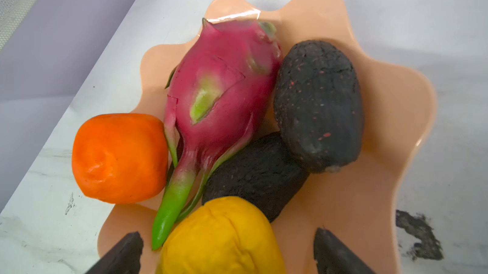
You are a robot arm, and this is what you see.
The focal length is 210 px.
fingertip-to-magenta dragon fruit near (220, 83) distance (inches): 4
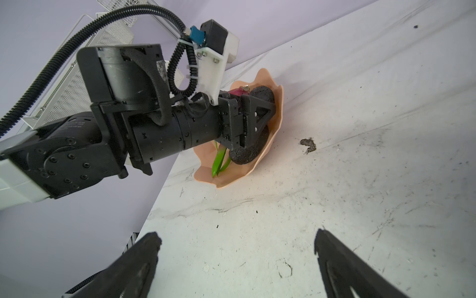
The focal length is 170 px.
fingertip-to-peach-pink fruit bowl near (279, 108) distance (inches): 9
